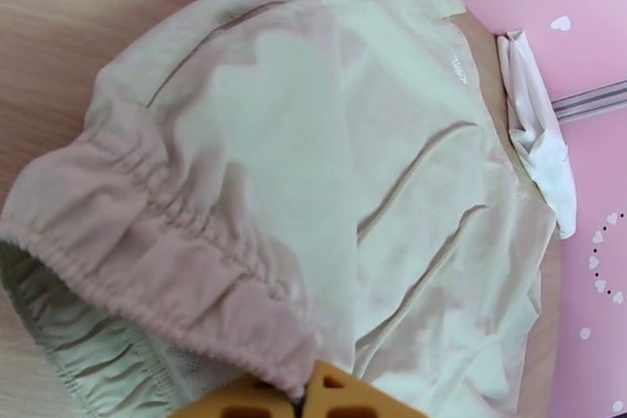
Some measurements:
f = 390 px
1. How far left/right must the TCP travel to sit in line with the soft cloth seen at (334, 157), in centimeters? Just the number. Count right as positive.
1.7
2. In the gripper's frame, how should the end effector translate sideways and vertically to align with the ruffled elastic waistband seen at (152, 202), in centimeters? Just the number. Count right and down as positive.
-3.9, -3.7
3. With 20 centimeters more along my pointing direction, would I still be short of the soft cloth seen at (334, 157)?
no
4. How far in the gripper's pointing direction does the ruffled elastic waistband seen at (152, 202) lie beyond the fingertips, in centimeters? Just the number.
2.5
